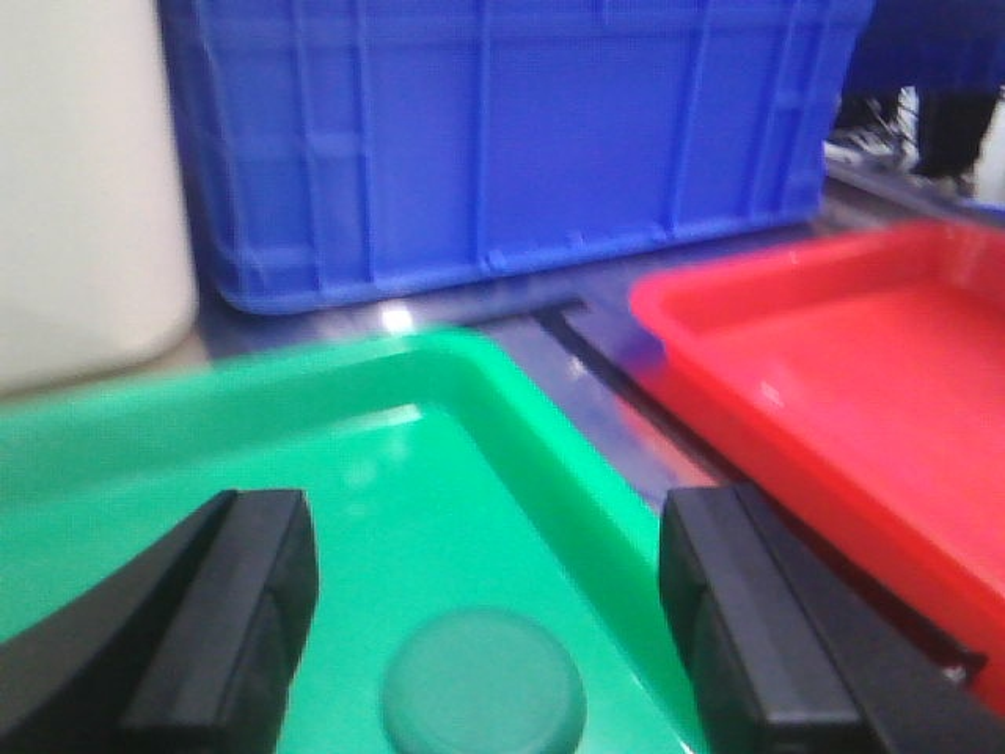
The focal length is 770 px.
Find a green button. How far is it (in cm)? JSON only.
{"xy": [479, 682], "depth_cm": 14.9}
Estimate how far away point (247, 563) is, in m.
0.097
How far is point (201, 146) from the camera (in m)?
0.370
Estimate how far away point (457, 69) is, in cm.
39.9
